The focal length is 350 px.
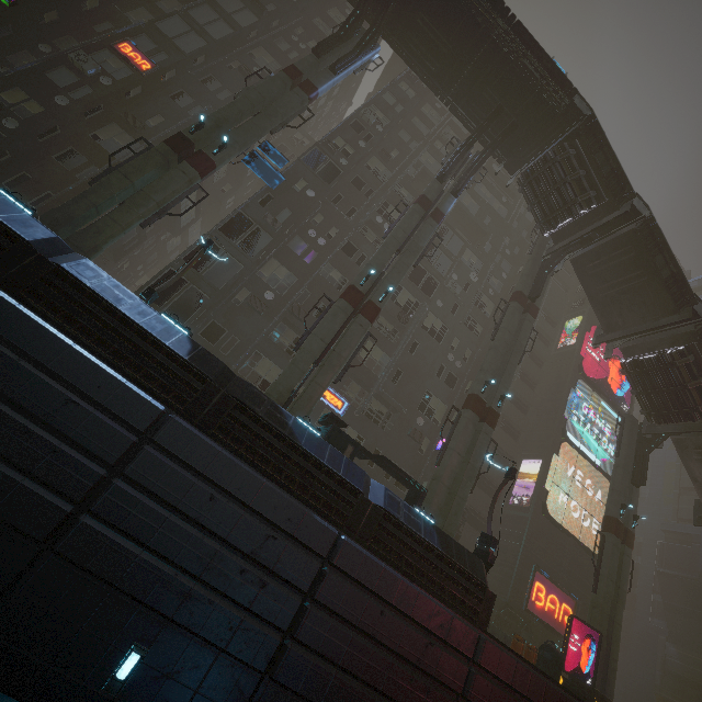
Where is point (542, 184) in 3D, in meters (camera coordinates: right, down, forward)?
(12.25, -10.64, 22.47)

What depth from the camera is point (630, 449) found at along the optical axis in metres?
24.6

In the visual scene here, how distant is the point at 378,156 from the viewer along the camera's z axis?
31578 mm

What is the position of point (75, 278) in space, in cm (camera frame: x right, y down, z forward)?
(-761, -201, 968)

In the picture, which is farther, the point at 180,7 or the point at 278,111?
the point at 180,7

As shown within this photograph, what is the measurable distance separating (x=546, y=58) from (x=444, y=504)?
25.9m

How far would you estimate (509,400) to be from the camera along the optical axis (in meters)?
34.2

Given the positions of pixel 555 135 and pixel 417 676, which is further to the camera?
pixel 555 135

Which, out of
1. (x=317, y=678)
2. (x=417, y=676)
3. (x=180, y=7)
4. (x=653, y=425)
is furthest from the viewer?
(x=180, y=7)

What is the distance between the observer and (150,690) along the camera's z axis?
7832 mm

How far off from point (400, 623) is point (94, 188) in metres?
19.1

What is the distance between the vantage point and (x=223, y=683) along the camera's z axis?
8.41m

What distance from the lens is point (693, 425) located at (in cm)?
2255

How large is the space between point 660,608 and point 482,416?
151 ft

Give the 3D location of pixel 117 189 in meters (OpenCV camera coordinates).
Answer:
(-9.56, -6.64, 14.40)

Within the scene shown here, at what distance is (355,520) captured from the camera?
1114 centimetres

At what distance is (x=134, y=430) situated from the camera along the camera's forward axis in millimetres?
8867

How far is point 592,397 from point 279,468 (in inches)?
1353

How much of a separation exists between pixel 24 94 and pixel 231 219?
1208 centimetres

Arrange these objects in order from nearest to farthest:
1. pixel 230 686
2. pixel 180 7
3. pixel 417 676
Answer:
pixel 230 686
pixel 417 676
pixel 180 7

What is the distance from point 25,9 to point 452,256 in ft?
106

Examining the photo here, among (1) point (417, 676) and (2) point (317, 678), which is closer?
(2) point (317, 678)

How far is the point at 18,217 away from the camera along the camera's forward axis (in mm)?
9719
